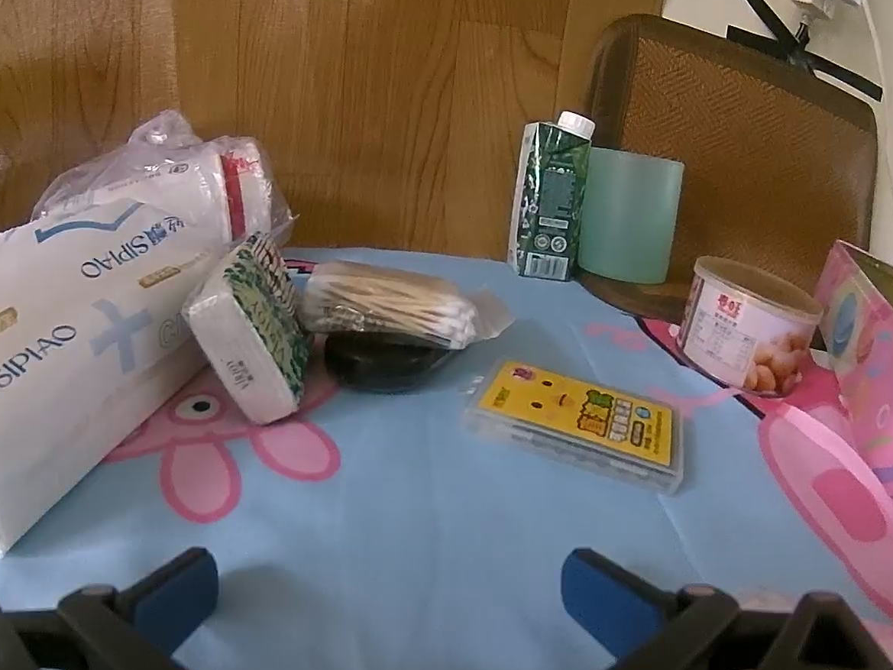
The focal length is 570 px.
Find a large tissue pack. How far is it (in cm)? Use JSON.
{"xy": [32, 364], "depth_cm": 15.1}
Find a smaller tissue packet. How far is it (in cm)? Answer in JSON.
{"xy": [250, 326], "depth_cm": 19.1}
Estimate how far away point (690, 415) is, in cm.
24.5
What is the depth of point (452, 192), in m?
0.458
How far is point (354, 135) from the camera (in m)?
0.427
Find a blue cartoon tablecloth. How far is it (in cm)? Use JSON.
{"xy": [383, 509], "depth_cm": 18.1}
